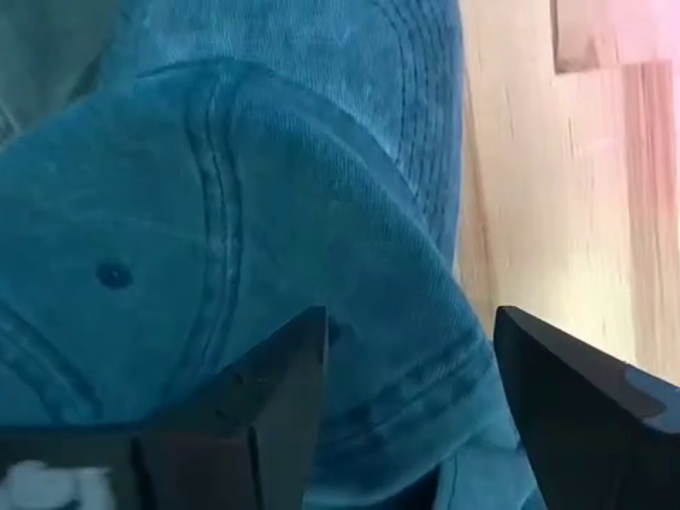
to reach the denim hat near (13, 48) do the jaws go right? No
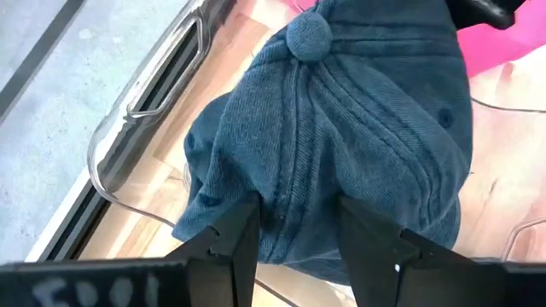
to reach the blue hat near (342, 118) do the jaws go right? Yes
